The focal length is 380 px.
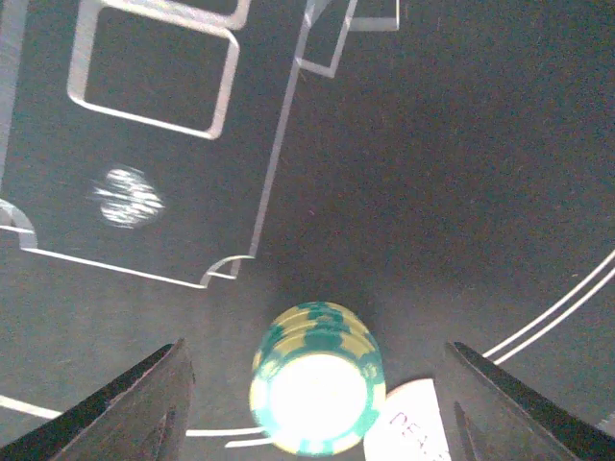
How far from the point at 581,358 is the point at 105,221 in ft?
0.59

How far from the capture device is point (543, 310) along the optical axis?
0.14 m

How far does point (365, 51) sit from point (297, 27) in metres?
0.02

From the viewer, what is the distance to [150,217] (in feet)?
0.41

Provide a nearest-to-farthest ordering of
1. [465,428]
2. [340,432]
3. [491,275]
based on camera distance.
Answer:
1. [465,428]
2. [340,432]
3. [491,275]

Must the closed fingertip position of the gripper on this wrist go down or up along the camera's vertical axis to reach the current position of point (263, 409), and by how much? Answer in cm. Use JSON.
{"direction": "down", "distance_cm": 1.9}

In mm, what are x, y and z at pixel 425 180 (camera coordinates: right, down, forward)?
(41, -18, 128)

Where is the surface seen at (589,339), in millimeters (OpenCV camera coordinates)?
(108, 41, 141)

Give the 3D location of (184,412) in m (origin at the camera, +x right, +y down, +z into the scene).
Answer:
(-0.029, 0.044, 0.090)

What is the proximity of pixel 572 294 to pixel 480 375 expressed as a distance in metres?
0.09

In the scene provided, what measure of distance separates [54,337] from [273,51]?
0.12 meters

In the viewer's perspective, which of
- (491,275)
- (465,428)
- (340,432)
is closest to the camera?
(465,428)

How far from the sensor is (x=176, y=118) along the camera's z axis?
0.396 feet

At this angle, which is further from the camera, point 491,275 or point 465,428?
point 491,275

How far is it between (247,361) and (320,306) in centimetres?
3.4

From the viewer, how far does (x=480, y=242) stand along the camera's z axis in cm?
13.3

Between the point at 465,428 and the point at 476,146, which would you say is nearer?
the point at 465,428

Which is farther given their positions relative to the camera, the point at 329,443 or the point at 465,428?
the point at 329,443

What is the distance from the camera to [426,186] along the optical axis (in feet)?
0.42

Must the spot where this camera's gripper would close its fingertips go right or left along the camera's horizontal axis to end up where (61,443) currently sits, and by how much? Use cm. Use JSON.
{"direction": "left", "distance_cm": 3.6}

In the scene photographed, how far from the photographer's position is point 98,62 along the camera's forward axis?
117mm

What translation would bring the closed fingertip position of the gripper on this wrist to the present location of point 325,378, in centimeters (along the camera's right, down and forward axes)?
(0.4, 1.0, 1.4)

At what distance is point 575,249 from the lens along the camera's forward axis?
13.5cm

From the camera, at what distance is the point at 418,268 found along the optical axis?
5.22 inches

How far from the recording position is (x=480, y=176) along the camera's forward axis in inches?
5.08

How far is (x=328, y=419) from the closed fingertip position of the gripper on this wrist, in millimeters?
28

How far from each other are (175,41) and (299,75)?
0.04m
